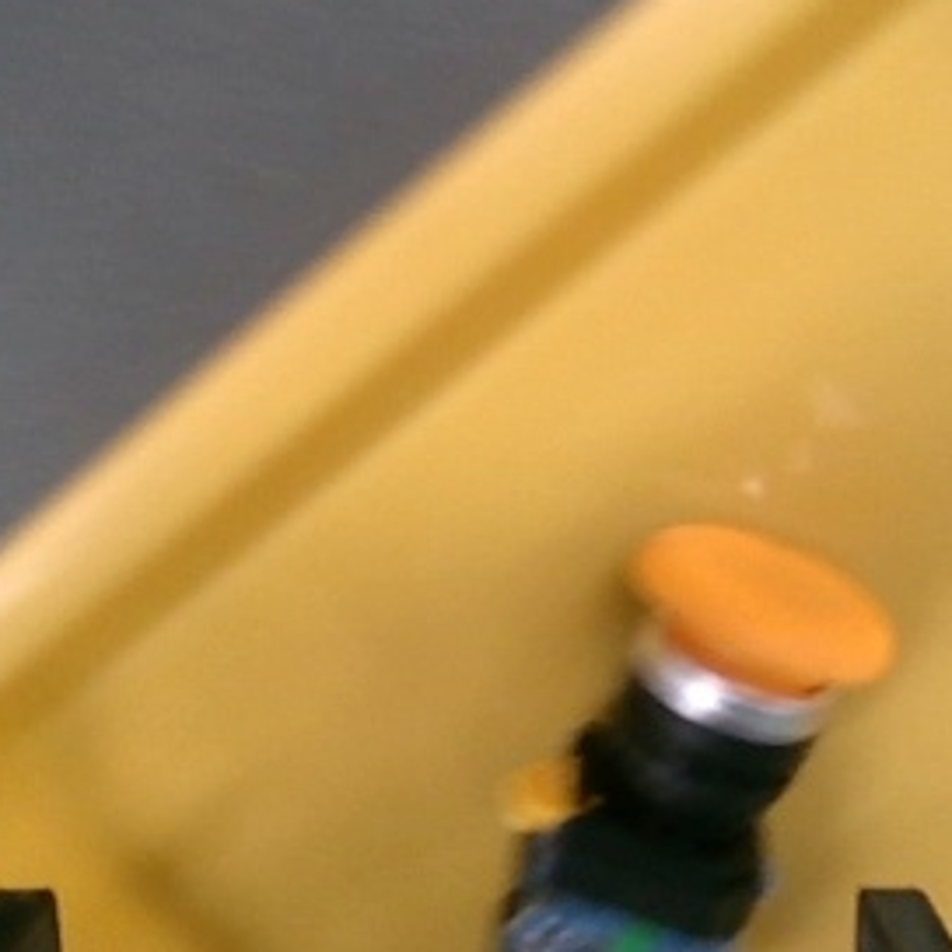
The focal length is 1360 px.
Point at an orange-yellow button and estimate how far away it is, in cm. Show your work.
Pixel: (757, 610)
Opposite edges: (639, 550), (880, 671)
Size in pixels = sqrt((880 - 639)**2 + (671 - 550)**2) = 270 px
Actual size ~ 4.1 cm
Depth = focal length * actual size / size in pixels = 1360 * 4.1 / 270 = 20.7 cm
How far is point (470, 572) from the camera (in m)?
0.23
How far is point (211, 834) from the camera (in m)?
0.24
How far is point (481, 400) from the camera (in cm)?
21.9
